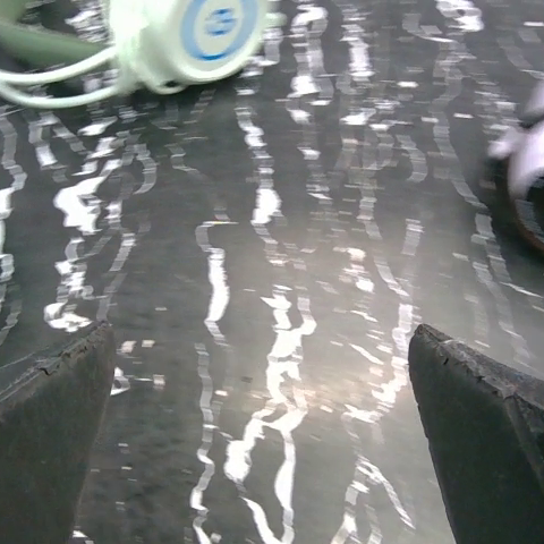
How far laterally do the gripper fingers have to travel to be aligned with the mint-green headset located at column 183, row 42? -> Should be 53 mm to the left.
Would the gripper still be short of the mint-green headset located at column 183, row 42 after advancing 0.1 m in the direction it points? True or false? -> true
